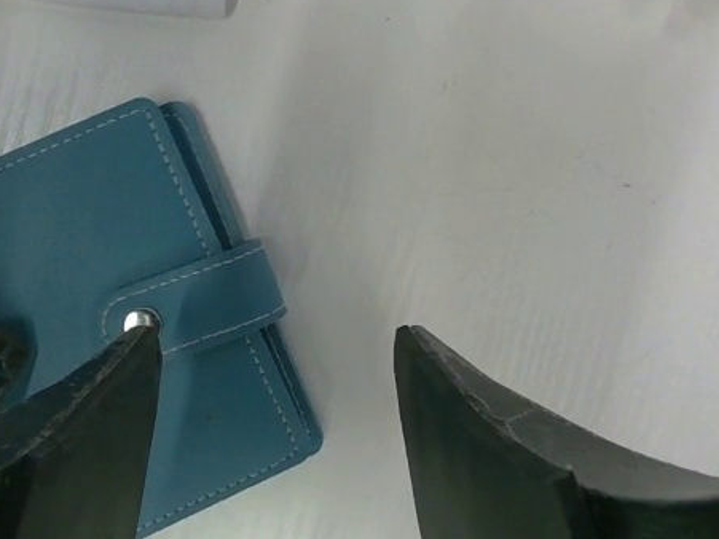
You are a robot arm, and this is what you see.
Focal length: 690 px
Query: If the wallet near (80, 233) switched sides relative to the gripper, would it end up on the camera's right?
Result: yes
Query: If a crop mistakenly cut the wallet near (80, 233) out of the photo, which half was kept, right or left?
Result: right
